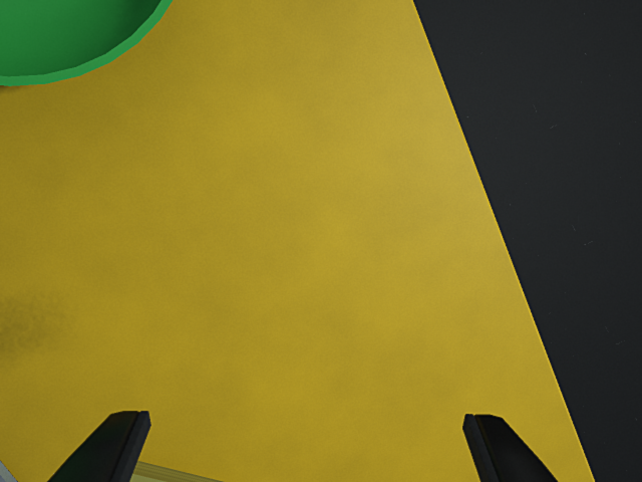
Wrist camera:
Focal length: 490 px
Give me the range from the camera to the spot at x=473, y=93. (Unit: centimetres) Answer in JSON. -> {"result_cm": 108.1}
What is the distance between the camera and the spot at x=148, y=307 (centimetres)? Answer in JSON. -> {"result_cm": 21.5}
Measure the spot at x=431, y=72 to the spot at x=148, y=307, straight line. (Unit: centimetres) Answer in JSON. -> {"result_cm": 16.5}
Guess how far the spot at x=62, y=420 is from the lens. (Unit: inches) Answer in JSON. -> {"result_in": 8.6}
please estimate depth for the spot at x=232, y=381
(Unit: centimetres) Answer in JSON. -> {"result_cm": 23.1}
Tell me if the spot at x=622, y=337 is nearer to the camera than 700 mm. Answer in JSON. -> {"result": false}
